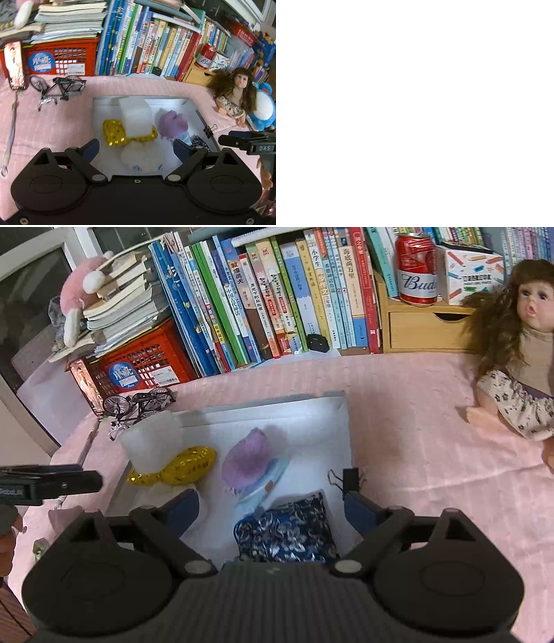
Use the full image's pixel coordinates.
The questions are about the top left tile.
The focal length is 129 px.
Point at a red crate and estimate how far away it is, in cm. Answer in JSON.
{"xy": [60, 58], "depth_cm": 32.3}
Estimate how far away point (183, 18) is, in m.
0.347
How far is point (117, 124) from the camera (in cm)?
25.3
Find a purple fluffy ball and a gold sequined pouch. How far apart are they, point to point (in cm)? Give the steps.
Purple fluffy ball: pixel (172, 124), depth ≈ 29.0 cm
Gold sequined pouch: pixel (113, 133), depth ≈ 23.5 cm
Difference in the image plane ≈ 12.6 cm
Depth difference = 29.0 - 23.5 = 5.5 cm
Straight-line distance = √(difference in the image plane² + depth difference²) = √(12.6² + 5.5²) = 13.7 cm
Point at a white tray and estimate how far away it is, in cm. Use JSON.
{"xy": [189, 110], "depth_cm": 38.9}
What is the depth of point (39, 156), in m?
0.068
